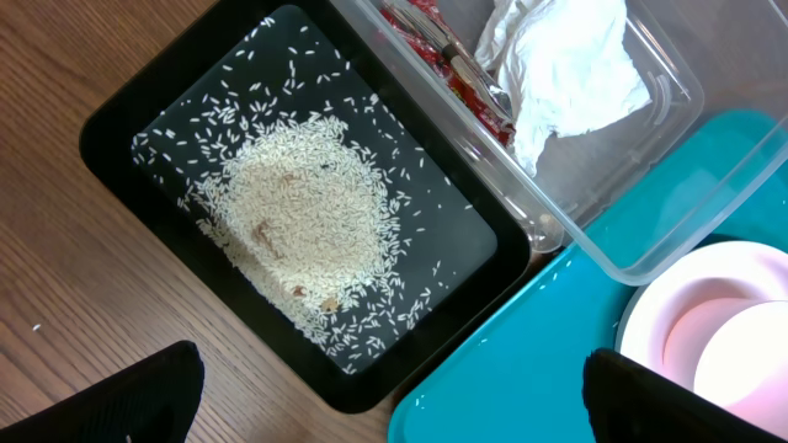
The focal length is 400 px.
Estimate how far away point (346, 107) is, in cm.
30.3
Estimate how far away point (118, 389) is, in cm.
6.8
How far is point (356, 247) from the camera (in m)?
0.31
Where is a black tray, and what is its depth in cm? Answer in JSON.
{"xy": [351, 393], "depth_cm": 31.7}
